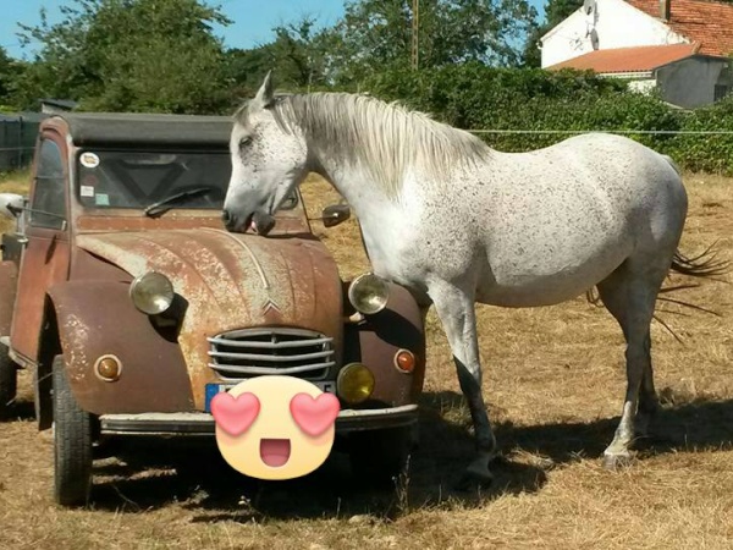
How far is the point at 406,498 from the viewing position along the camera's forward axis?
16.9 ft

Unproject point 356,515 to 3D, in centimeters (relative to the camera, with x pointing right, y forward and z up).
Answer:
(-4, 507, -102)

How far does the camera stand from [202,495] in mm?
5400

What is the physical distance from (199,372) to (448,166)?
5.44 ft

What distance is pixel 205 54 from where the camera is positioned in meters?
35.4

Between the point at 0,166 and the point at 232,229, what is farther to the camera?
the point at 0,166

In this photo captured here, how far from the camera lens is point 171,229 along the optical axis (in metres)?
6.03

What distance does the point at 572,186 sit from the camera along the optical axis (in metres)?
5.94

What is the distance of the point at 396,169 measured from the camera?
558cm

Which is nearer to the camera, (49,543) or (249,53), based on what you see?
(49,543)

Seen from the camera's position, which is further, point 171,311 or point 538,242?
point 538,242

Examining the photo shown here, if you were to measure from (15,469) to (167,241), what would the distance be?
1.46 metres

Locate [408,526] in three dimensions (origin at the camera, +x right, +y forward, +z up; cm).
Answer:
(17, 491, -103)

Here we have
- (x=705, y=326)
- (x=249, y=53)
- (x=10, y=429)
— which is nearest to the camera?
(x=10, y=429)

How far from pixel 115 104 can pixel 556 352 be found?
1162 inches

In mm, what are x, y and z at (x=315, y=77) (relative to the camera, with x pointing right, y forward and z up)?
(-1862, 43822, 7246)

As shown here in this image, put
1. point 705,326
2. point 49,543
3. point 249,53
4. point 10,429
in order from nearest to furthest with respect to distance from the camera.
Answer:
point 49,543
point 10,429
point 705,326
point 249,53

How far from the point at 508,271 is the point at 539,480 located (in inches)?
39.6

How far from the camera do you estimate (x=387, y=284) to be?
17.3 feet

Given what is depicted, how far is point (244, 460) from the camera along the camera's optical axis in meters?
4.66

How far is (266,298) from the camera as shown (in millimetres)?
4811

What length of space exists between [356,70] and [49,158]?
126 feet

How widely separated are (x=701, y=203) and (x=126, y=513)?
42.8ft
